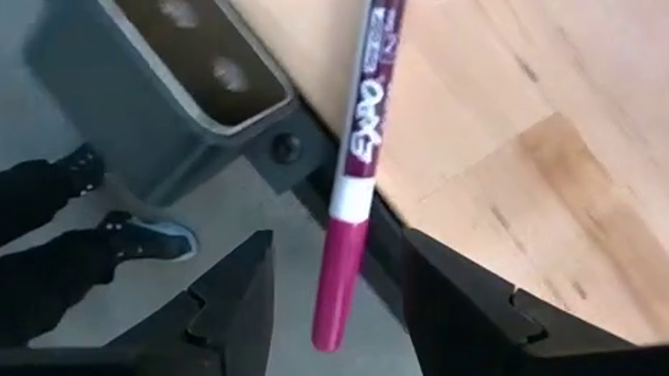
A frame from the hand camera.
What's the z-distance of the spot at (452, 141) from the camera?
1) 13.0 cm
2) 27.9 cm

1

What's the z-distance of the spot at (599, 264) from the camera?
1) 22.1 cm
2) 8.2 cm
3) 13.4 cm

3

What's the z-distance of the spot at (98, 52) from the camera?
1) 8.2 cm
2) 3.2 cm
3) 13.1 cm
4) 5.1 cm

1

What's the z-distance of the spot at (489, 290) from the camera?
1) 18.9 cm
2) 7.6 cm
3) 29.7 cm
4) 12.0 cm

2

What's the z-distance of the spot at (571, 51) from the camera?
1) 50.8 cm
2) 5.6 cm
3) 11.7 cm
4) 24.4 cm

3

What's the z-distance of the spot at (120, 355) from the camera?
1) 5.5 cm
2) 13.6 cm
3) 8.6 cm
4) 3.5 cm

4

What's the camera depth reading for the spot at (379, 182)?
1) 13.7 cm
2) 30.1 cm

1

